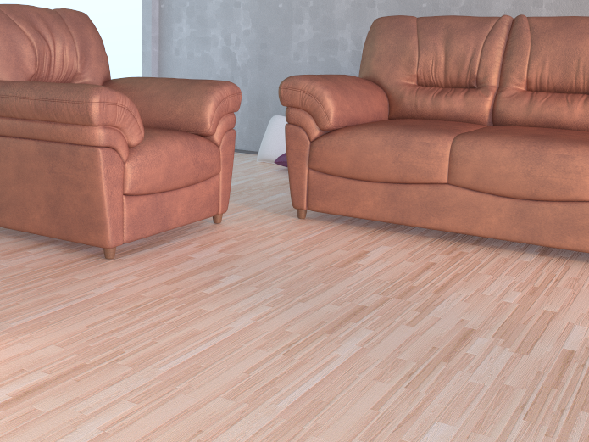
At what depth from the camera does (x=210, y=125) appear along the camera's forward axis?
10.1 ft

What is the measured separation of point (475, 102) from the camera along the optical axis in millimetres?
3563

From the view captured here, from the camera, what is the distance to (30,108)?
2.59 metres

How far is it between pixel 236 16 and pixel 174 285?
3424 millimetres

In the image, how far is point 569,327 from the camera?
2220 millimetres

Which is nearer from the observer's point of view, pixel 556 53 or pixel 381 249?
pixel 381 249

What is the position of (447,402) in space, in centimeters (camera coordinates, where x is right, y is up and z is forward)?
(34, -41, 172)

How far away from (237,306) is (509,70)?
1.99 m

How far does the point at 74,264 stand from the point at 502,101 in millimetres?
2080

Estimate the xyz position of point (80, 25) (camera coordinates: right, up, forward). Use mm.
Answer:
(-966, 878, 3321)

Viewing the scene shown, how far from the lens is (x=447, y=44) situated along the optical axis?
3.71 m

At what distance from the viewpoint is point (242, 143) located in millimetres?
5586

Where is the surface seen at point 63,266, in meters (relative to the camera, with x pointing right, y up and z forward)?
(-0.80, -0.16, 2.59)

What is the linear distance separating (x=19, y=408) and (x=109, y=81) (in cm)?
216

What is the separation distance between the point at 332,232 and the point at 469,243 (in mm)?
568

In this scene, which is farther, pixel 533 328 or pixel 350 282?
pixel 350 282

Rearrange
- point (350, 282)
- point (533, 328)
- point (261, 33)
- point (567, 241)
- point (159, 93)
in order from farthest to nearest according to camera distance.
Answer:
point (261, 33)
point (159, 93)
point (567, 241)
point (350, 282)
point (533, 328)

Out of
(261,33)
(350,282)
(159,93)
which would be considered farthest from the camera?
(261,33)

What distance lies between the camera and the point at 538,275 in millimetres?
2737

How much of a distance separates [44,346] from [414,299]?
3.74ft

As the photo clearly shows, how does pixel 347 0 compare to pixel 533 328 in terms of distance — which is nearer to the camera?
pixel 533 328

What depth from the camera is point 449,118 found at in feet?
11.9

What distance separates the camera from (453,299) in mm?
2433
